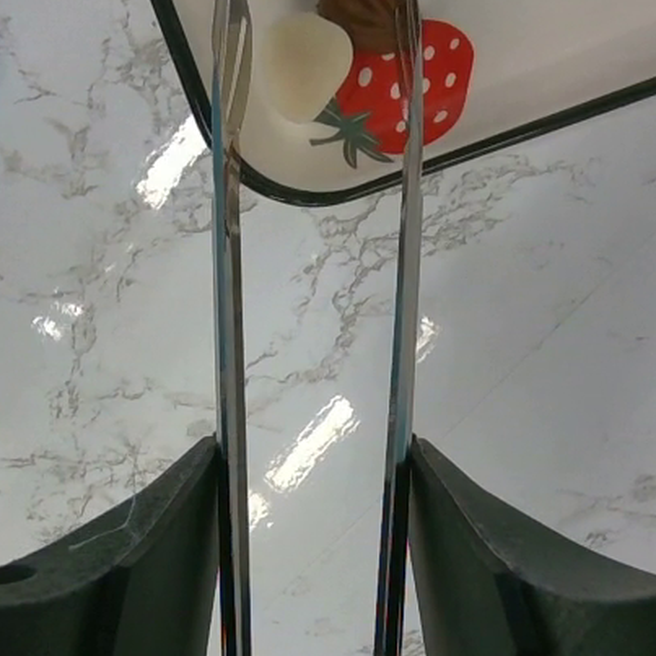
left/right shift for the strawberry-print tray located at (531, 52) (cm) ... 7.8 right
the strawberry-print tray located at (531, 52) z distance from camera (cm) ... 22.5
